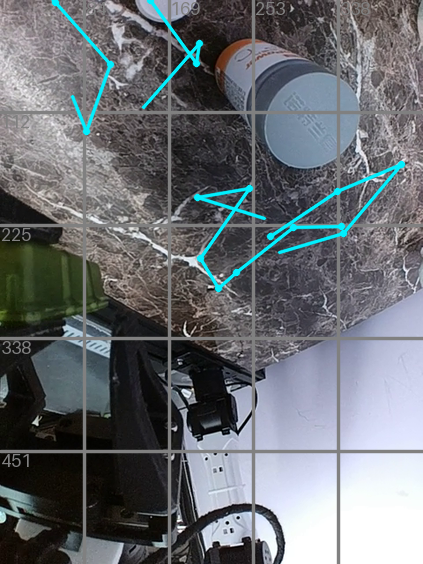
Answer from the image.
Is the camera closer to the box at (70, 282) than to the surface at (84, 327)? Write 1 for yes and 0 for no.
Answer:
1
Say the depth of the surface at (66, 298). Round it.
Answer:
Approximately 4 in.
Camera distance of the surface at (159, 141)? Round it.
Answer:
Approximately 9 in.
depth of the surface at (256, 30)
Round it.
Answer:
Approximately 6 in.
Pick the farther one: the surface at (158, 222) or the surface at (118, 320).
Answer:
The surface at (158, 222).
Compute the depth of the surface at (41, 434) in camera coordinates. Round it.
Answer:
Approximately 5 in.
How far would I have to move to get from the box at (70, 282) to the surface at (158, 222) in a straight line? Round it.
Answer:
Approximately 8 in.
